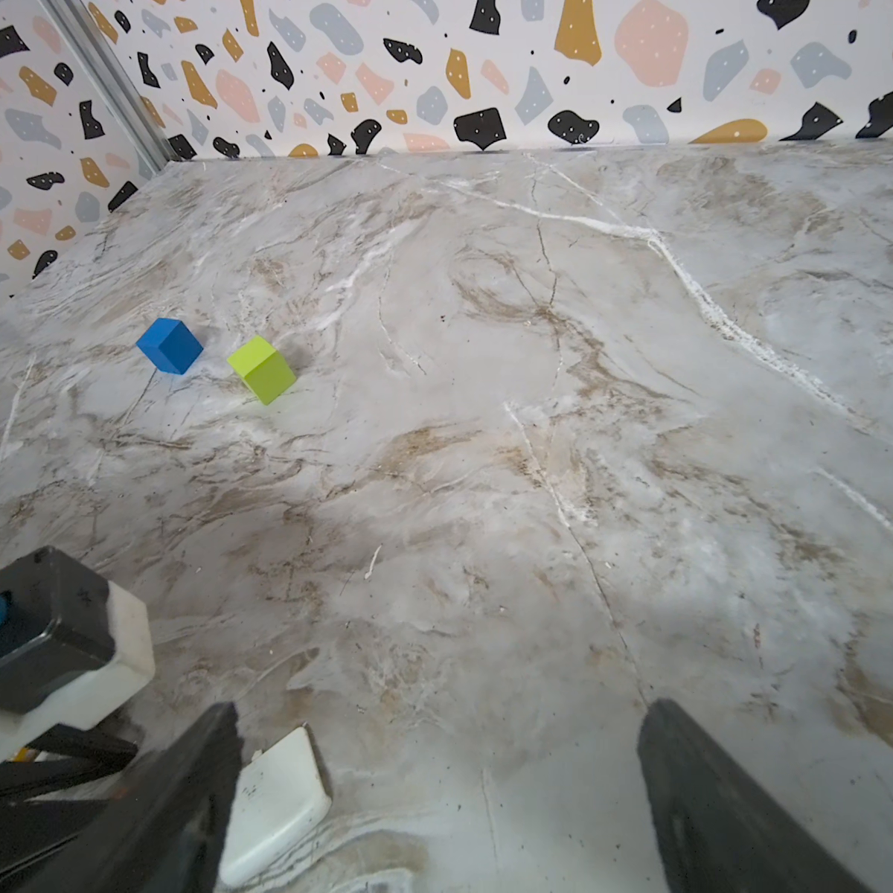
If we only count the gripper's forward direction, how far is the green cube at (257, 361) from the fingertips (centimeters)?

27.4 centimeters.

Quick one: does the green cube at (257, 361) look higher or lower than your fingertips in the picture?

Higher.

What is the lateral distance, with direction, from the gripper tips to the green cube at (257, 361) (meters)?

0.124 meters to the left.

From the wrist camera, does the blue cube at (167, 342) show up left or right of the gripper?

Left.

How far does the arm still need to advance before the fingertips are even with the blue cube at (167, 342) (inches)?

13.0 inches.

